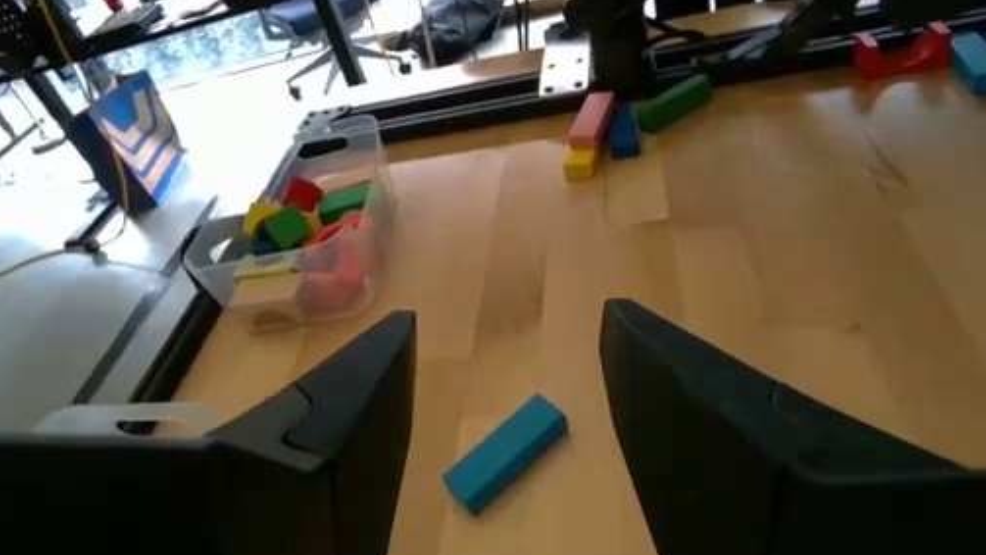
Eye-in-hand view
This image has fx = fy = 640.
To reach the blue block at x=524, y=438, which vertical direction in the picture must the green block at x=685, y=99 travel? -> down
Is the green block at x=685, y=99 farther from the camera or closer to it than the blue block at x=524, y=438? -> farther
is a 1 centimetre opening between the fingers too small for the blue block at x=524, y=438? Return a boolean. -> true
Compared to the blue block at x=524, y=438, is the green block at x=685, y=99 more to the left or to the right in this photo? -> right
